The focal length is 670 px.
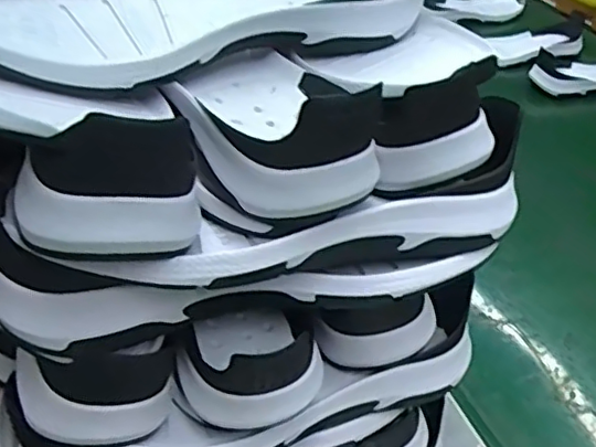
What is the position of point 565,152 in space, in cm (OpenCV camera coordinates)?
(45.2, -11.9, 110.0)

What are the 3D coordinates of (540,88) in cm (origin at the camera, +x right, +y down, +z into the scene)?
(40.3, -22.4, 108.2)

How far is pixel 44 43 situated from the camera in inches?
12.65

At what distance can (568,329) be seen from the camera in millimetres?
670

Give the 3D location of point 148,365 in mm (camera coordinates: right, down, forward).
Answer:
(-69, 66, 320)

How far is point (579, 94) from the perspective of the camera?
1.081m

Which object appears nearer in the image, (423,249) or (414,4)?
(423,249)

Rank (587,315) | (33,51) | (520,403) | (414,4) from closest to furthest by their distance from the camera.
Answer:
1. (33,51)
2. (414,4)
3. (520,403)
4. (587,315)

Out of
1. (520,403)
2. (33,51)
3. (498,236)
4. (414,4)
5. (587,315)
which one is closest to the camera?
(33,51)

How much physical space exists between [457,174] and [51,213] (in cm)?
19.2

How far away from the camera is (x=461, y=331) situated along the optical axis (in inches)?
16.65

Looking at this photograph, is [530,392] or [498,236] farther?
[530,392]

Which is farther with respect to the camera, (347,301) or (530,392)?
(530,392)

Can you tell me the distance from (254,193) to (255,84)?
0.304ft

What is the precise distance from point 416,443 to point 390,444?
1.10 inches

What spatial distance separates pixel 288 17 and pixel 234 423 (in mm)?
216

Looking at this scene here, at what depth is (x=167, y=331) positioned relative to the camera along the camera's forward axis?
33.6 centimetres

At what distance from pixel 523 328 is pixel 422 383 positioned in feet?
0.983

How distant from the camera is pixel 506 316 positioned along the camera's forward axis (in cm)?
67.7

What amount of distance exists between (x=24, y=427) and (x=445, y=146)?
0.251 meters

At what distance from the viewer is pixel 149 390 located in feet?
1.099

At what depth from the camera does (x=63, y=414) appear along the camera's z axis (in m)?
0.330

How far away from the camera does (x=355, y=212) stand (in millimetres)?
316
